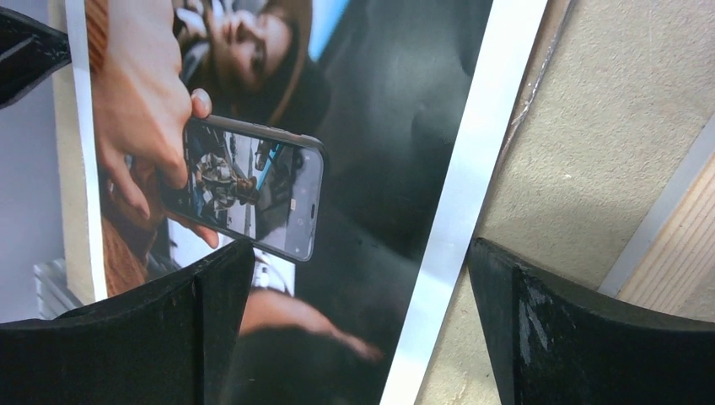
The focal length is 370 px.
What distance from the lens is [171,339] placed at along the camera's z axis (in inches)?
3.40

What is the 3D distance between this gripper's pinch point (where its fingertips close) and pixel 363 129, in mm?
51

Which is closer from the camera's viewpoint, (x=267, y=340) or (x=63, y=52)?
(x=267, y=340)

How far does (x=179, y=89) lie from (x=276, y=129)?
79mm

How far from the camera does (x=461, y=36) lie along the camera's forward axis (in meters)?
0.130

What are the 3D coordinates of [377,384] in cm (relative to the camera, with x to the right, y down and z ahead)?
(0.7, 9.3, 19.4)

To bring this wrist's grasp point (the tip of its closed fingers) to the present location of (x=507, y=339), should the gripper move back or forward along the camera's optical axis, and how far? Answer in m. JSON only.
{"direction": "back", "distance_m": 0.040}

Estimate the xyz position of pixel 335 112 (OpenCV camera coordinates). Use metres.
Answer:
(-0.013, -0.043, 0.165)

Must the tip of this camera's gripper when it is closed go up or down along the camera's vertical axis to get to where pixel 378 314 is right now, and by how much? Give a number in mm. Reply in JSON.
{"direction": "down", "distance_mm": 37}

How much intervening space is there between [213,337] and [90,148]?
10.35 inches

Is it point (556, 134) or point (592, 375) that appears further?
point (556, 134)

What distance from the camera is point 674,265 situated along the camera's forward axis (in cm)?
11.8

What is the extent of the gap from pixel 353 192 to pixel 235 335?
0.257ft

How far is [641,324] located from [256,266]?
19.3 cm

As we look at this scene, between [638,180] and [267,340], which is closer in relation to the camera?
[638,180]

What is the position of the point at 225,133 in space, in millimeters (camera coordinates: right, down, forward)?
(-78, -42, 205)

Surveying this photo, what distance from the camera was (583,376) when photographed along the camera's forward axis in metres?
0.072

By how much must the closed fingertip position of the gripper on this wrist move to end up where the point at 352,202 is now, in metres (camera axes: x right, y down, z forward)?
(-0.004, -0.018, 0.024)

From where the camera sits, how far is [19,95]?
0.235 m

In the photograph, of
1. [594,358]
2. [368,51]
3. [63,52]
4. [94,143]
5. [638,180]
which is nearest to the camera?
[594,358]

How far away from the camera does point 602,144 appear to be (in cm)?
12.0

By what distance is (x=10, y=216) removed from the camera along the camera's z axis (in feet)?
1.223

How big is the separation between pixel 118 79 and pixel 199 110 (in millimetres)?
85

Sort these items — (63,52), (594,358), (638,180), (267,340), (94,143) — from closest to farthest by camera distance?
1. (594,358)
2. (638,180)
3. (267,340)
4. (63,52)
5. (94,143)

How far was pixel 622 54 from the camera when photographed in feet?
0.366

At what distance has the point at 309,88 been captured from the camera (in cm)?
16.9

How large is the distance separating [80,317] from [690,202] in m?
0.163
